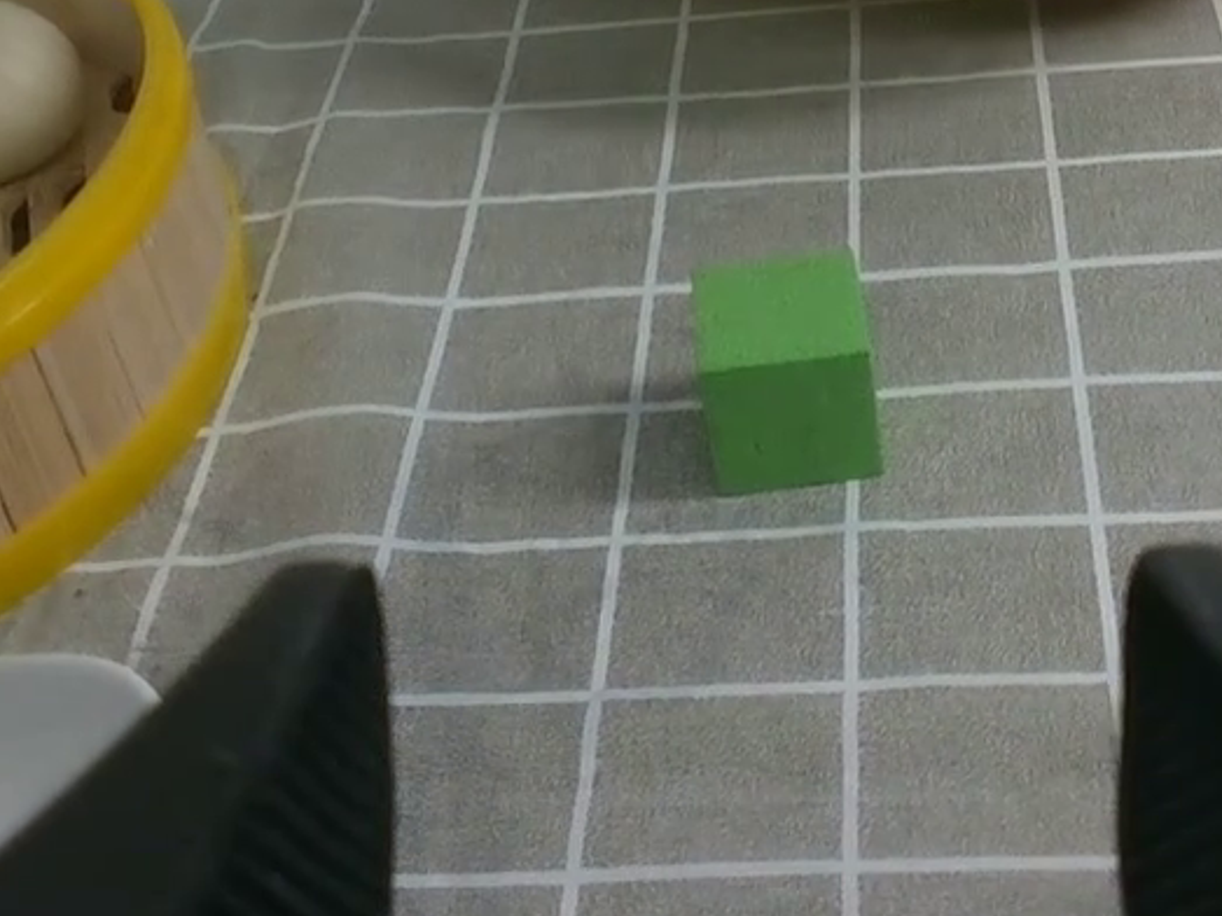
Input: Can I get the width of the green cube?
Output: I'd estimate 33mm.
